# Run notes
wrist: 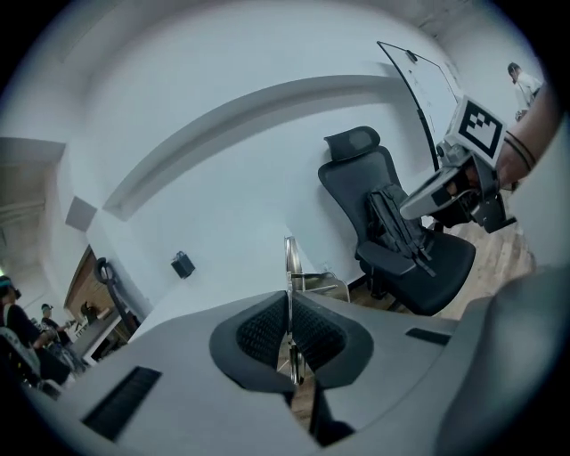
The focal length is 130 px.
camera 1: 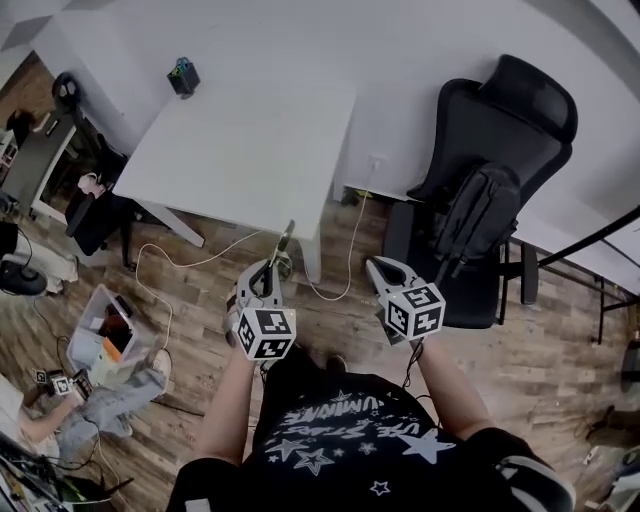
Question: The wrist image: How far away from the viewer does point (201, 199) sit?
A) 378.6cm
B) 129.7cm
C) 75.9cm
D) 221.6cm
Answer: C) 75.9cm

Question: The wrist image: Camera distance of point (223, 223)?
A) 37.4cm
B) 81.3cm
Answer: B) 81.3cm

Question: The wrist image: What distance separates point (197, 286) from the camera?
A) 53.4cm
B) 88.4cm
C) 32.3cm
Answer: B) 88.4cm

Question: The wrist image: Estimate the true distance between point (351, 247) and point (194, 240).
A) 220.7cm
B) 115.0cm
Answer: B) 115.0cm

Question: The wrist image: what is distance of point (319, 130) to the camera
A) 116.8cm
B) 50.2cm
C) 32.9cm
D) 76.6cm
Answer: D) 76.6cm

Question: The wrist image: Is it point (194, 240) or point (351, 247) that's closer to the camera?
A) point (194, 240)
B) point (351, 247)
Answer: A) point (194, 240)

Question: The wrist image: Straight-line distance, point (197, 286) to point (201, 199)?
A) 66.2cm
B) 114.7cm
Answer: A) 66.2cm

